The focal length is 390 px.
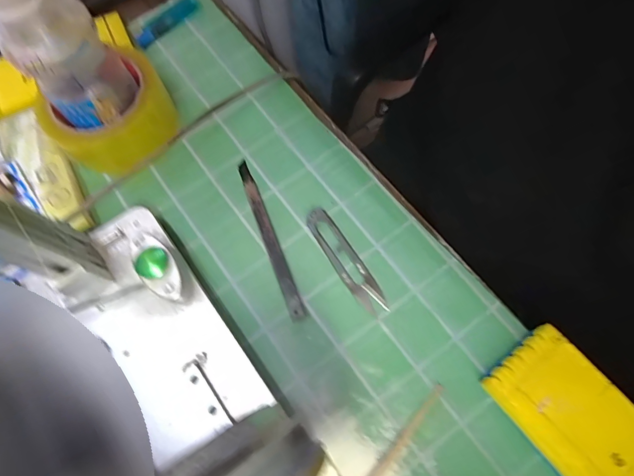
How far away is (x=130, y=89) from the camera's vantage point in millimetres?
320

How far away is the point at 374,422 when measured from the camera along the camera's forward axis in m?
0.278

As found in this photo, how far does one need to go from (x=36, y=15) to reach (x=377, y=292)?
29.3 cm

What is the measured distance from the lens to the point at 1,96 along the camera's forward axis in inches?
14.74

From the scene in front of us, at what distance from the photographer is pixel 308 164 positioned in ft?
1.161

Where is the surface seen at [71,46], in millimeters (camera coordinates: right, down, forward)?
(-164, -127, 262)

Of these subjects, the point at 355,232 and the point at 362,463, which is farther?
the point at 355,232

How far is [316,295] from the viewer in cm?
31.3

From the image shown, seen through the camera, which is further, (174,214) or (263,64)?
(263,64)

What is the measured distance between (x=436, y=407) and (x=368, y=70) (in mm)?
354

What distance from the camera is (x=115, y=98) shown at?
0.308 metres

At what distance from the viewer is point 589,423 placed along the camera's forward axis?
0.252 meters

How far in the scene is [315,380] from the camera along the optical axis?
11.39 inches

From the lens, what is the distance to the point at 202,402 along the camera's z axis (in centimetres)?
26.1

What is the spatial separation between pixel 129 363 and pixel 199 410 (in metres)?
0.067

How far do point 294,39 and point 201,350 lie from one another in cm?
57.8

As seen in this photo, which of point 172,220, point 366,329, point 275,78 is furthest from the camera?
point 275,78

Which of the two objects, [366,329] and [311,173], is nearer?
[366,329]

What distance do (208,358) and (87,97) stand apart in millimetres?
215

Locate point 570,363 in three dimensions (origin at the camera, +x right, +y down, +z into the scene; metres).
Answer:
(0.176, 0.087, 0.264)

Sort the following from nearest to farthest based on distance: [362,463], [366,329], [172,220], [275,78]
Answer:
[362,463] < [366,329] < [172,220] < [275,78]

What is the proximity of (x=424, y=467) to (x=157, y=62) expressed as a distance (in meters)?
0.434

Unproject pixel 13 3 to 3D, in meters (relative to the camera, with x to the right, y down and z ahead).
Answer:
(-0.178, -0.137, 0.232)
